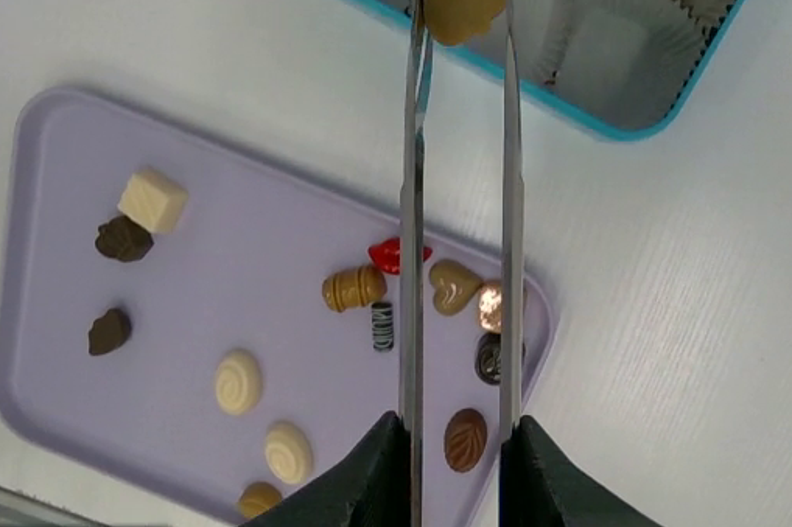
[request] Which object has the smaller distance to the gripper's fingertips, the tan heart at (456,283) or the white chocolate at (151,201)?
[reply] tan heart
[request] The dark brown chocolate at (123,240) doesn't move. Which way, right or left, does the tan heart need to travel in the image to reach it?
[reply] left
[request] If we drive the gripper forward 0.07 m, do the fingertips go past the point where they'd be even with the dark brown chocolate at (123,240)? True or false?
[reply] False.
